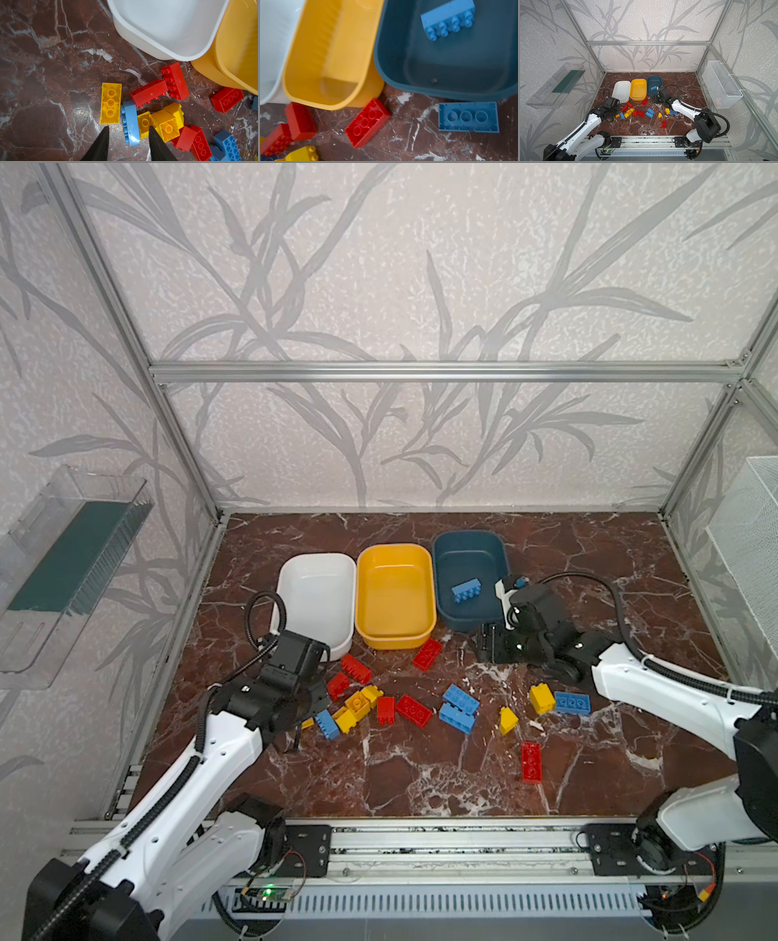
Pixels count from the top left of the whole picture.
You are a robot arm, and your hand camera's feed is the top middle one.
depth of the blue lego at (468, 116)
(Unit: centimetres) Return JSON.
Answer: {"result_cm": 16.8}
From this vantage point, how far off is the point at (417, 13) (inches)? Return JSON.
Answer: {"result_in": 9.6}
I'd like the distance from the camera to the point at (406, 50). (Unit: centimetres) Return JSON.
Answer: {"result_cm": 23.1}
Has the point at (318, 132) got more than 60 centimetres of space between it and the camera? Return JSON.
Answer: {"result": false}
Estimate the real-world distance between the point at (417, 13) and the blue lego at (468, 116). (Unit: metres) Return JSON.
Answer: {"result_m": 0.165}
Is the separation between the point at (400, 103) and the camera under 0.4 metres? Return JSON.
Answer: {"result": true}
